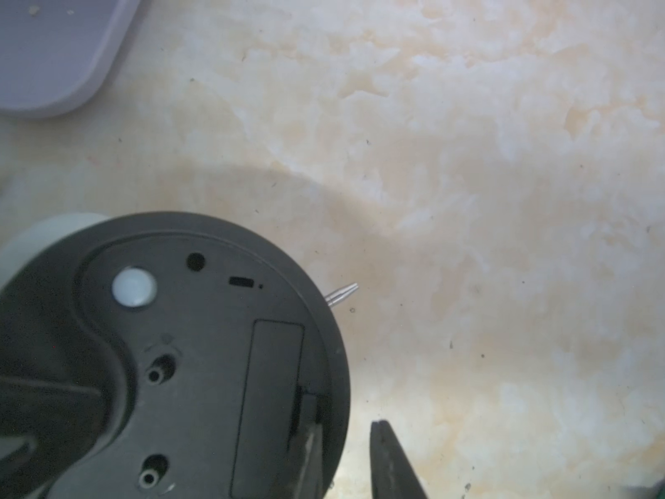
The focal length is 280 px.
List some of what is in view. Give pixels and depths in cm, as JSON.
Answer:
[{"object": "alarm", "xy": [194, 366], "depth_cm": 8.9}, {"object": "rectangular cover", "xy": [270, 410], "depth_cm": 8.8}]

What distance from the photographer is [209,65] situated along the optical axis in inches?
6.10

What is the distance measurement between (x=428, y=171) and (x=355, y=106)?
0.054m

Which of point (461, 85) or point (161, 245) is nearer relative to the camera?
point (161, 245)

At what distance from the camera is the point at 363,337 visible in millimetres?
149

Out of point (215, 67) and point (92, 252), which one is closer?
point (92, 252)

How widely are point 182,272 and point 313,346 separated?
4.8cm

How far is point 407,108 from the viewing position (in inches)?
6.44

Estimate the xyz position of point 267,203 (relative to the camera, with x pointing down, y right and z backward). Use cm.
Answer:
(-2.2, -3.4, -15.2)

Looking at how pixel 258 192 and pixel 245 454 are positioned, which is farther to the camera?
pixel 258 192

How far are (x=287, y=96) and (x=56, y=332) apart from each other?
13.6 cm

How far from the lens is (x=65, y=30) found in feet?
0.481

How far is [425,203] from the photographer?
0.523 ft

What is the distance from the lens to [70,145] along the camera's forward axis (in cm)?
14.6

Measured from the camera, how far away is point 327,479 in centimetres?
9.0

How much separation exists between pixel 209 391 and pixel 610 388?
0.737 feet

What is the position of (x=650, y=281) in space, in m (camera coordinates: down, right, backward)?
(0.019, 0.205, -0.168)

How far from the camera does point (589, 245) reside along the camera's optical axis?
166 mm
